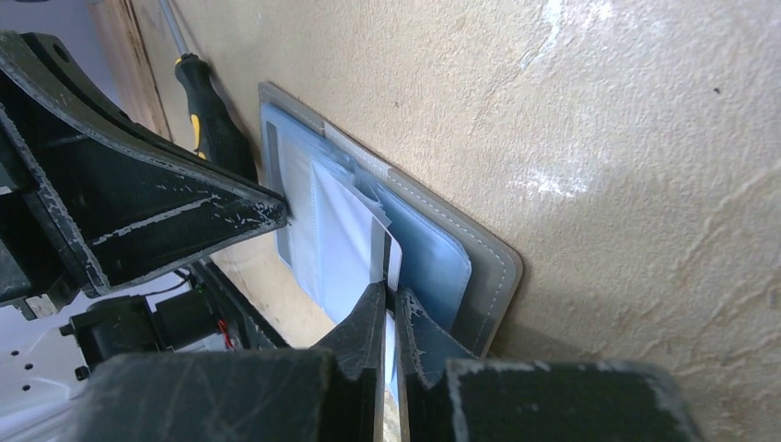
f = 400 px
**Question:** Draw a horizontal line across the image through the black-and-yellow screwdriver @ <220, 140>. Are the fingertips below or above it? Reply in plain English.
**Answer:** In the image, the fingertips are below the black-and-yellow screwdriver @ <220, 140>.

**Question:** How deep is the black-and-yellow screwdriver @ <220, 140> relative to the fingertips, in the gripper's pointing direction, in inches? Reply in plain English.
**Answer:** The approach depth from the fingertips to the black-and-yellow screwdriver @ <220, 140> is about 4.4 inches.

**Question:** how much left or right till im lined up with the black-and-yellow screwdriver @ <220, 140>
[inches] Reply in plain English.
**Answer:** The horizontal offset in the image from the tool tip to the black-and-yellow screwdriver @ <220, 140> is 4.0 inches to the left.

